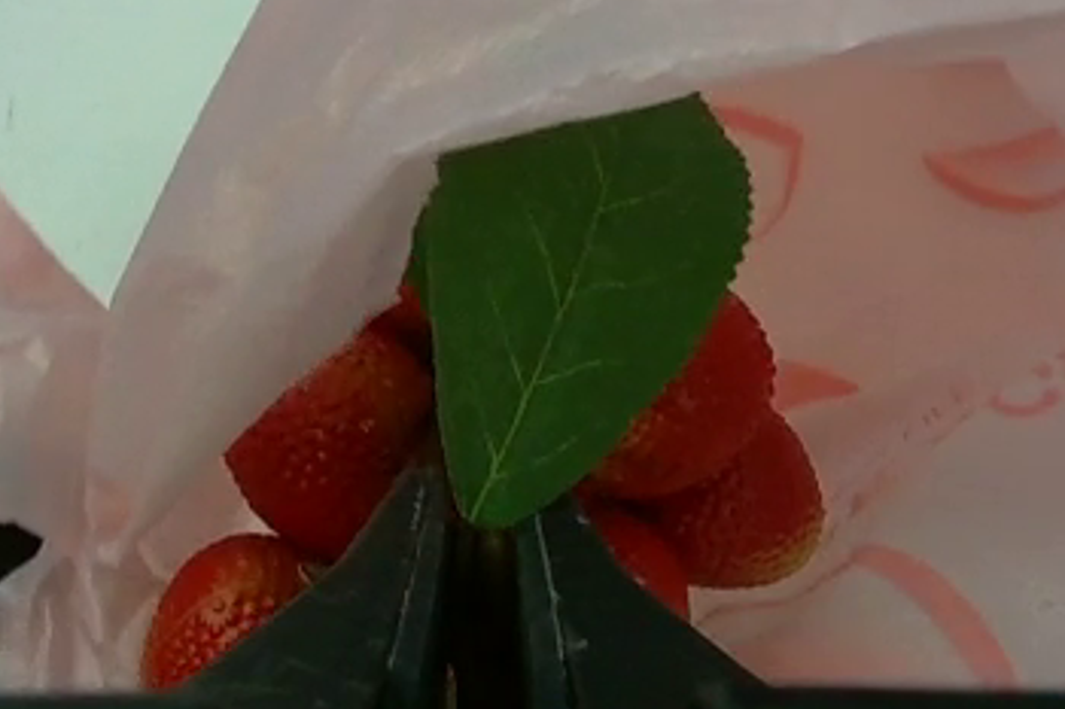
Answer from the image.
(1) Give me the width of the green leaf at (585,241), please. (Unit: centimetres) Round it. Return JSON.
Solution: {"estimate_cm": 4}
